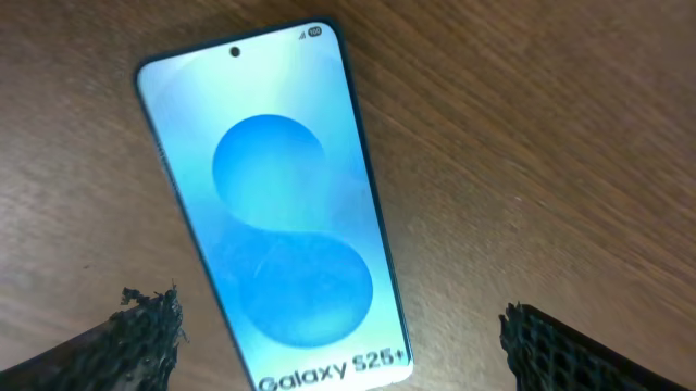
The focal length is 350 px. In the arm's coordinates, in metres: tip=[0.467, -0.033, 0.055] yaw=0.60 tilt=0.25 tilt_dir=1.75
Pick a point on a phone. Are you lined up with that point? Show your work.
Phone: at (250, 99)
Where the gripper would land: (332, 243)
Gap right in the picture ≈ -0.031 m
Gap up in the picture ≈ 0.059 m
Picture right, in the arm's axes = (cos(yaw), sin(yaw)) = (cos(0.60), sin(0.60)) = (0.825, 0.565)
Picture up, in the arm's axes = (-sin(yaw), cos(yaw)) = (-0.565, 0.825)
Move = gap right · picture right + gap up · picture up = -0.031 · (0.825, 0.565) + 0.059 · (-0.565, 0.825) = (-0.059, 0.031) m
Goal = tip + move = (0.467, -0.033) + (-0.059, 0.031) = (0.408, -0.002) m
Length of the move = √((-0.059)² + 0.031²) = 0.067 m
Lined up (within 0.02 m)? 0.067 ≥ 0.02, so no
